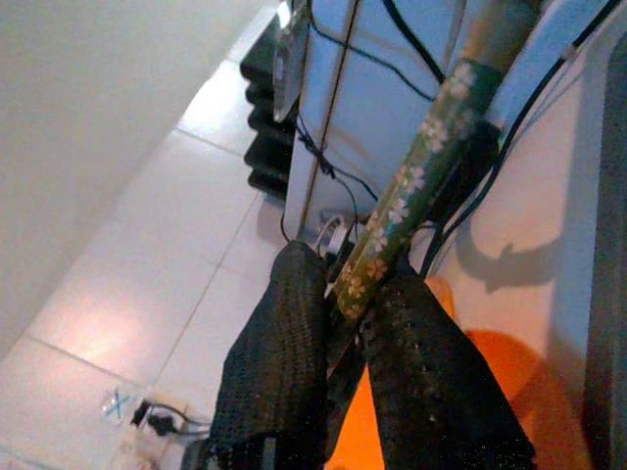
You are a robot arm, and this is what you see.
Which of the spot at pixel [590, 256] and the spot at pixel [60, 266] is at the front, depth-wise?

the spot at pixel [590, 256]

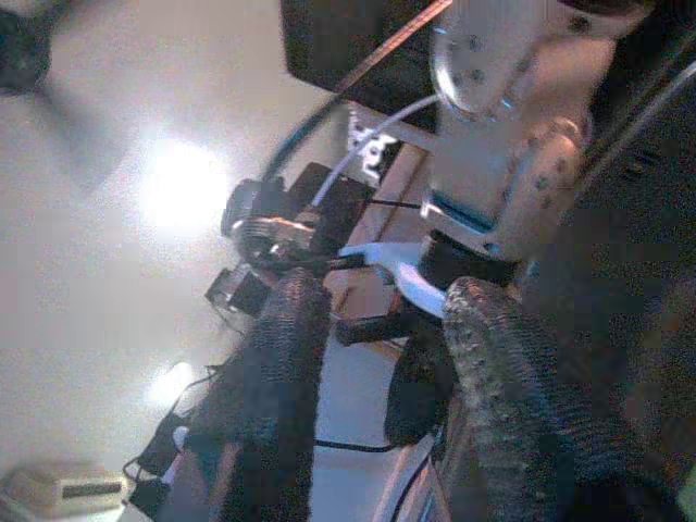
Which of the spot at pixel [568, 469] and the spot at pixel [559, 28] is at the front, depth-wise?

the spot at pixel [568, 469]

